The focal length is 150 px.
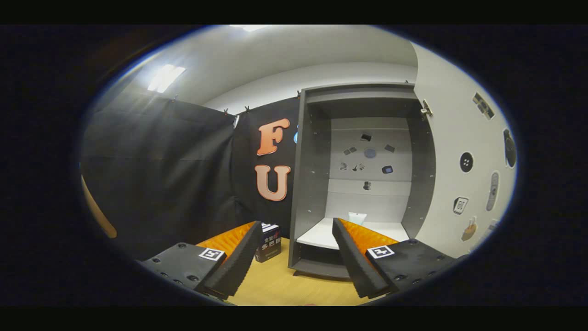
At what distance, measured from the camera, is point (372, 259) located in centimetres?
6.7

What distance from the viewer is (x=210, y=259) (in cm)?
6.1

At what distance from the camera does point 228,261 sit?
69 millimetres

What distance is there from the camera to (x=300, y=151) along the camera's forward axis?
45.7cm

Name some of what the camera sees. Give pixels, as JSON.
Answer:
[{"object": "wooden counter", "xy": [285, 285]}, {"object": "white shelf", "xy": [321, 234]}, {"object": "cabinet", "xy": [364, 179]}, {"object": "small dark box", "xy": [268, 242]}]

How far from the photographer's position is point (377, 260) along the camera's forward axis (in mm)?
63

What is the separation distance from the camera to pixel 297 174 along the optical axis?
455mm

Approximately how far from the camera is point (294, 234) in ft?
1.479

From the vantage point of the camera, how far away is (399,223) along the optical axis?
56.4cm
